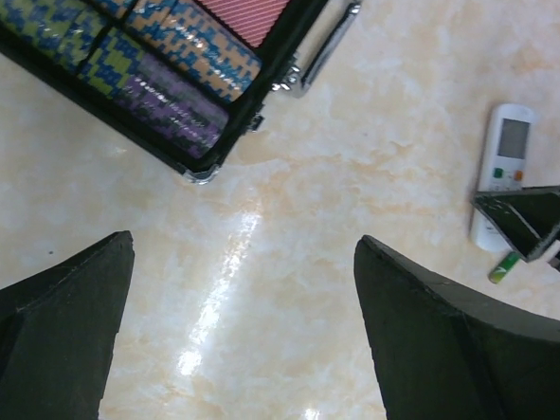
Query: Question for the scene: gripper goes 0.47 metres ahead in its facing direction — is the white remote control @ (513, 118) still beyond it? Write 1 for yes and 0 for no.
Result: 0
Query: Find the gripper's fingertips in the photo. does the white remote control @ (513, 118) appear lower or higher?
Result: higher
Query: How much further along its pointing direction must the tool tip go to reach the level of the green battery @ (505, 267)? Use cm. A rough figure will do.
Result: about 14 centimetres
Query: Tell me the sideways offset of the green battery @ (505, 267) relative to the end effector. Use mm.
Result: right by 286 millimetres
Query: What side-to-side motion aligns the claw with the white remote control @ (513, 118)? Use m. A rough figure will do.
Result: right by 0.27 metres
